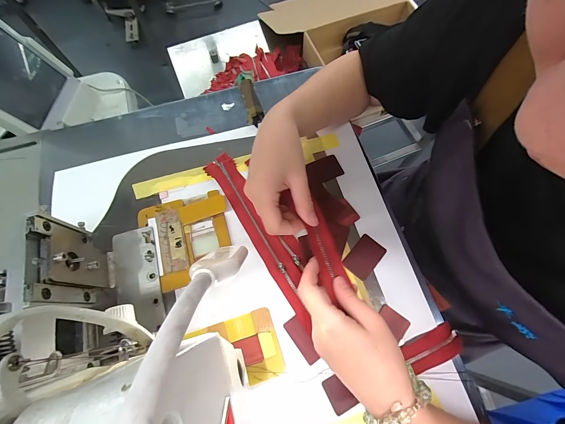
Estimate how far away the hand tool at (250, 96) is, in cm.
42.7
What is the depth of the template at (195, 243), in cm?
34.4
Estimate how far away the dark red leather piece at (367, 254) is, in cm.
34.2
